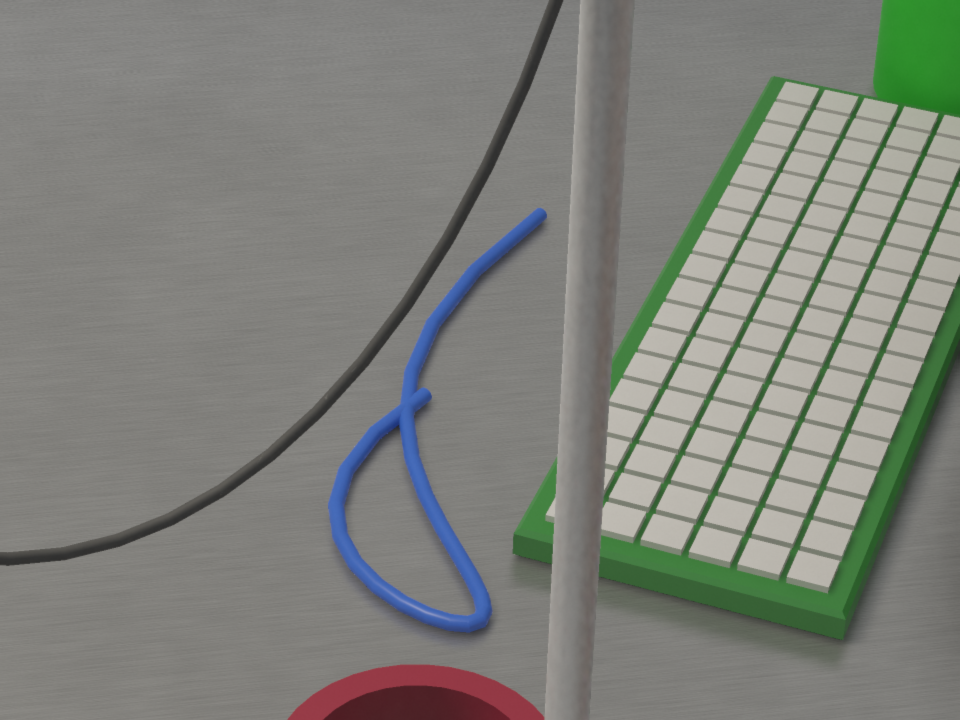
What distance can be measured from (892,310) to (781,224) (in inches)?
2.94

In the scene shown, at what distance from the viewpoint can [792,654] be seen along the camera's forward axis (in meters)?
1.061

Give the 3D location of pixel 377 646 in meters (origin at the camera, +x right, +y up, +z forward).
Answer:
(-0.038, -0.105, 1.060)

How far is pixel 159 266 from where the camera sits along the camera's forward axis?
1.249 metres

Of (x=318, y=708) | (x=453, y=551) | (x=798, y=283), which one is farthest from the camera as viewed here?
(x=798, y=283)

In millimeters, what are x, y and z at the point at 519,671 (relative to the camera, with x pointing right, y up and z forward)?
(14, -114, 1051)

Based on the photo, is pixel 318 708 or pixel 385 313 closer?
pixel 318 708

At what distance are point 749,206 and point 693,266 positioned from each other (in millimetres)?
54

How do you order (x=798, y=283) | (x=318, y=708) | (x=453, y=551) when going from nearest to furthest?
1. (x=318, y=708)
2. (x=453, y=551)
3. (x=798, y=283)

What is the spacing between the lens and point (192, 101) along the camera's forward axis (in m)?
1.356

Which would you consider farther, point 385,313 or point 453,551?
point 385,313

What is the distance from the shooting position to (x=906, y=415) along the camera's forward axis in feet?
3.787

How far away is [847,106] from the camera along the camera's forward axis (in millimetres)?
1334

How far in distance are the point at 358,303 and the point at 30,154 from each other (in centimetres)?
19.0

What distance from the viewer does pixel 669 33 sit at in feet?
4.647

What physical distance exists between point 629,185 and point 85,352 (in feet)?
0.878

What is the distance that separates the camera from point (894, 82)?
4.442ft

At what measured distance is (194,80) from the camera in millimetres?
1371

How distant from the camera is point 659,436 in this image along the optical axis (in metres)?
1.135

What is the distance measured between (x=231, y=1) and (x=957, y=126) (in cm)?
36.7

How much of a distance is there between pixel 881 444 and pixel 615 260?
0.431 meters

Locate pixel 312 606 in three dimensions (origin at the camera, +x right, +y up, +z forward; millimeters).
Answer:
(-63, -92, 1076)
